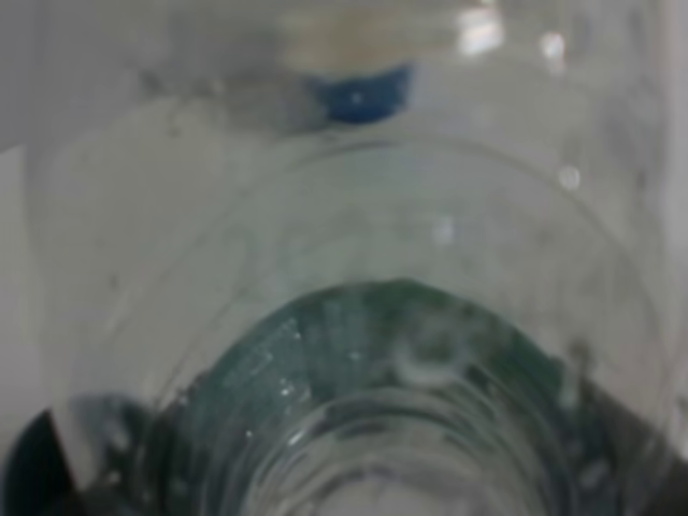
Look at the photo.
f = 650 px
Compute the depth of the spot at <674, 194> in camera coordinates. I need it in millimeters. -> about 386 millimeters
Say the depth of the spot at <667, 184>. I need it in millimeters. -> about 390 millimeters
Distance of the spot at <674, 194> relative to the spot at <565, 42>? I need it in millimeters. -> about 130 millimeters
